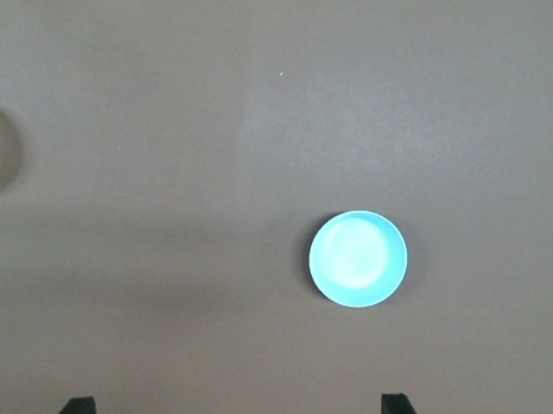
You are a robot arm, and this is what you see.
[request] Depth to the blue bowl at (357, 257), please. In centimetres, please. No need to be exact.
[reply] It's roughly 62 centimetres from the lens.
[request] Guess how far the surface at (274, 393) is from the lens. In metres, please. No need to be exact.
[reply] Depth: 0.64 metres.
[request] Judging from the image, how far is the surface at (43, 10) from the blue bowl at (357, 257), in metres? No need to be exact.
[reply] About 0.51 metres apart.
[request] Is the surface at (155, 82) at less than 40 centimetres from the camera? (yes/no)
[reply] No.
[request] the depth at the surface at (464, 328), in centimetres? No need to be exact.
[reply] 63 centimetres, roughly.
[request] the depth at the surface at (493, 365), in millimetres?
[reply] Depth: 637 millimetres.
